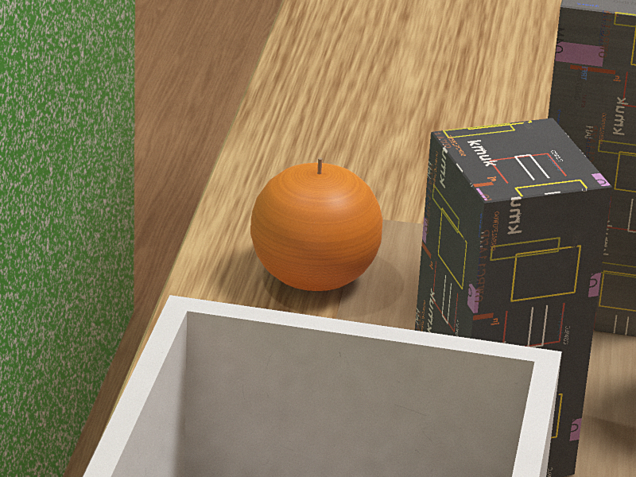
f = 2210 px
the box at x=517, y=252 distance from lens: 111.5 cm
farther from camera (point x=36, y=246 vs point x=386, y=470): point x=36, y=246
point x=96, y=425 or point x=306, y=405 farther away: point x=96, y=425
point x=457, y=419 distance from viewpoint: 111.1 cm
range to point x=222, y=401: 113.3 cm
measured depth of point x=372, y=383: 111.0 cm
